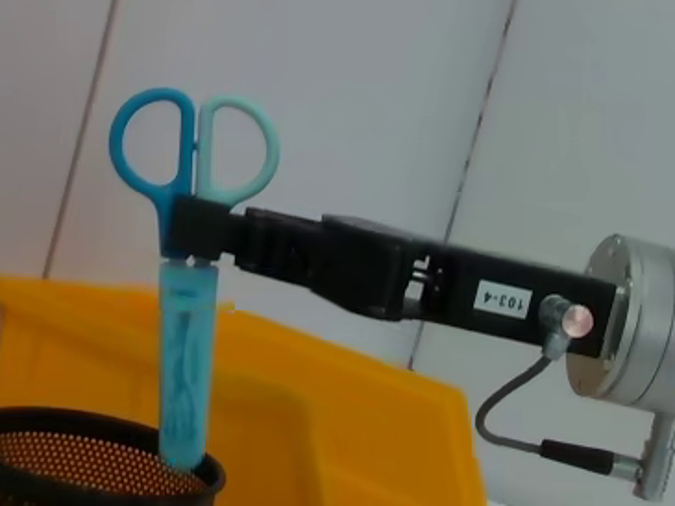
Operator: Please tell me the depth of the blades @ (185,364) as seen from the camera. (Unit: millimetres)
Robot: 370 mm
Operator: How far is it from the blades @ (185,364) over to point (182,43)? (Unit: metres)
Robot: 0.268 m
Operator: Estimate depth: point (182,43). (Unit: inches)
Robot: 23.3 in
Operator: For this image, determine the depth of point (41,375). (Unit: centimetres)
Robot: 51.6 cm
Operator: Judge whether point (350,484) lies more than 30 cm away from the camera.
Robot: yes
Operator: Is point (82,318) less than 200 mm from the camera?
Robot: no
